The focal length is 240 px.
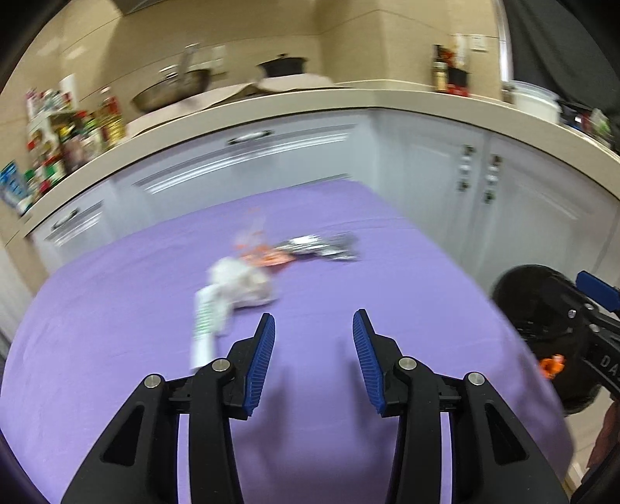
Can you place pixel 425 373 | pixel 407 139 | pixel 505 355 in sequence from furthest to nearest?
pixel 407 139 > pixel 505 355 > pixel 425 373

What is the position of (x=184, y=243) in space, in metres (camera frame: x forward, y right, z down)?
(0.299, -0.182, -0.024)

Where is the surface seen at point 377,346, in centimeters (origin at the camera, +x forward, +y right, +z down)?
(9.0, 2.6, 3.5)

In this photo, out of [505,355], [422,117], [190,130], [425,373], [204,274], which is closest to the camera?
[425,373]

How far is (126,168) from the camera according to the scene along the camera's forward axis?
432 mm

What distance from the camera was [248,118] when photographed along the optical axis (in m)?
0.51

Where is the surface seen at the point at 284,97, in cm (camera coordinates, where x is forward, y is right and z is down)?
(50.8, -7.6, -42.0)

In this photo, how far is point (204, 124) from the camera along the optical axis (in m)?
0.47

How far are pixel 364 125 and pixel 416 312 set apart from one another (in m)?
0.68

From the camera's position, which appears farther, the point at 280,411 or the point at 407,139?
the point at 407,139

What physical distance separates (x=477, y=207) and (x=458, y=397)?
55.9 centimetres

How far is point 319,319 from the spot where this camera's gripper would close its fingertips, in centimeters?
5.3

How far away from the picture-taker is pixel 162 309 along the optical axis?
205 mm

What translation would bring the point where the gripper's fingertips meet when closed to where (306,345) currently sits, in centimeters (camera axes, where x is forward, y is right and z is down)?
(3.6, -0.5, 2.7)

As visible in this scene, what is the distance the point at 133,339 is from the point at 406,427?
240 millimetres

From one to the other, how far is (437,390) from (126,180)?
69.9 cm

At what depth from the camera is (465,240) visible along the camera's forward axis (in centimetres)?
54.1

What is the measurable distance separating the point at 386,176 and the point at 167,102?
0.78 metres

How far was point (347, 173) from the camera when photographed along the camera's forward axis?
746mm

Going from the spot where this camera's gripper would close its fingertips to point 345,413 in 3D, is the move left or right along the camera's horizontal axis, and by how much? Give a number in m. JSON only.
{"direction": "right", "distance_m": 0.019}

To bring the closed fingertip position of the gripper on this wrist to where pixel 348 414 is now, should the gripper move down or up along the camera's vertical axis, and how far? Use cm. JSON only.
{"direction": "down", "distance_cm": 6.0}

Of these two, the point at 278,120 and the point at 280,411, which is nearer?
the point at 280,411

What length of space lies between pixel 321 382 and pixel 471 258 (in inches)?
22.87

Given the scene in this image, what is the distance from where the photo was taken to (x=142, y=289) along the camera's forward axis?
23.1cm

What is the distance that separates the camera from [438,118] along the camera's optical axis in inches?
17.90

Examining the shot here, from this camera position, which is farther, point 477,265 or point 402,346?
point 477,265

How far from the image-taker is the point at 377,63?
634 millimetres
